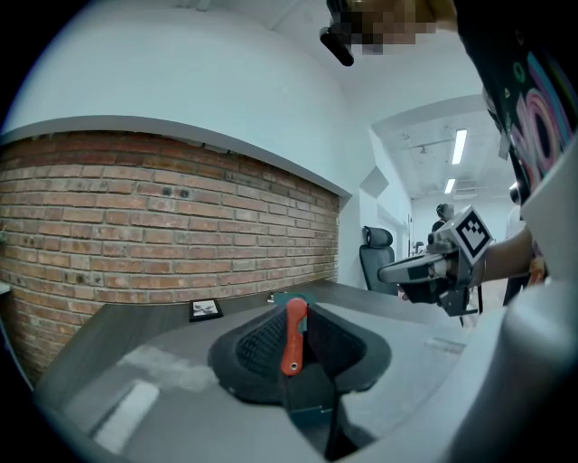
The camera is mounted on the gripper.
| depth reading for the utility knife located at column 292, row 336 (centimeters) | 10 |
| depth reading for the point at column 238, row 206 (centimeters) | 59 |
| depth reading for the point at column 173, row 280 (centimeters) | 41 |
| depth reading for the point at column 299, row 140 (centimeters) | 66 |
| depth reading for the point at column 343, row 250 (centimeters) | 105 |
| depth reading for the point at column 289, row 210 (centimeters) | 78 |
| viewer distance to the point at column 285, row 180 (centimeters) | 77 |
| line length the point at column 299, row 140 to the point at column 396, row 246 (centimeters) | 321 |
